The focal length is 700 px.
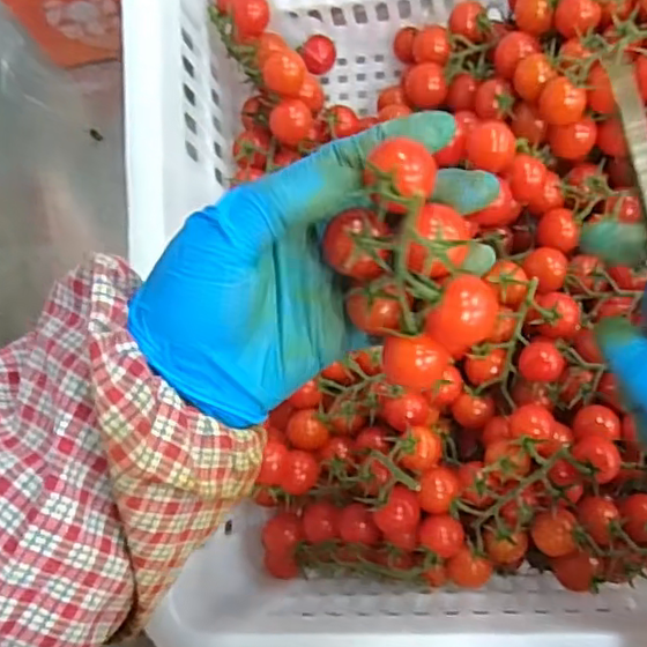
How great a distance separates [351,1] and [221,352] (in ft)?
1.023

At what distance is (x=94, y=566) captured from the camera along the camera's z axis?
24.4cm

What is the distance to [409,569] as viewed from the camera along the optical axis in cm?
38.8

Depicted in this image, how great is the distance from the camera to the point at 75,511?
238 millimetres

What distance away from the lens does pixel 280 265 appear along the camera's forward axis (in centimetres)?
27.0

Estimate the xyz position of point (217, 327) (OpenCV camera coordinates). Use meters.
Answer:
(-0.036, 0.002, 0.249)

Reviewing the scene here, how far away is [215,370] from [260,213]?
58 mm

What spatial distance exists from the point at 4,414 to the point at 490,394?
249 mm

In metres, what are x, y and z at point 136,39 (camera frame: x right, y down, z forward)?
(-0.091, -0.138, 0.372)

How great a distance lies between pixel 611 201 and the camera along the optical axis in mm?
403

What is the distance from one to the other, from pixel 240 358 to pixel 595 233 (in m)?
0.140

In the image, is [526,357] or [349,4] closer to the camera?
[526,357]

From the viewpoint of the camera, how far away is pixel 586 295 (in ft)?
1.305

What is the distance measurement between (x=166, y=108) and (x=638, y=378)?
0.869ft

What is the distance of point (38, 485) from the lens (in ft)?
0.776

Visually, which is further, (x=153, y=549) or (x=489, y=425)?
(x=489, y=425)

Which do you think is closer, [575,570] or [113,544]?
[113,544]

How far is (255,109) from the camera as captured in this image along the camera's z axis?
0.465 metres

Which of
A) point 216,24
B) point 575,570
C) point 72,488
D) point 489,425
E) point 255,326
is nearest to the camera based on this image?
point 72,488

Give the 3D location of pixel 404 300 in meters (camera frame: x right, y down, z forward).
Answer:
(0.031, -0.008, 0.262)

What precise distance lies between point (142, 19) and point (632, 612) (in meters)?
0.377

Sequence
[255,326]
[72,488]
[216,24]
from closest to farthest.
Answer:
1. [72,488]
2. [255,326]
3. [216,24]

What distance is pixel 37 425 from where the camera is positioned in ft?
0.827
